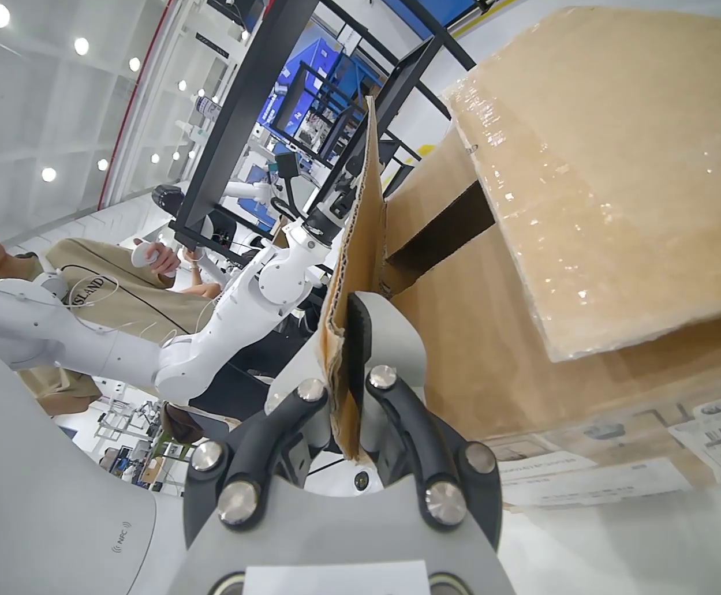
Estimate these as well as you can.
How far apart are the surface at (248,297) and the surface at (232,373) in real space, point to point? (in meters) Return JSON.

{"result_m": 0.429}

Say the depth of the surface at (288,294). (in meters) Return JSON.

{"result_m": 0.503}

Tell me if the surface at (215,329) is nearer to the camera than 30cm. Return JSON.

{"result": false}

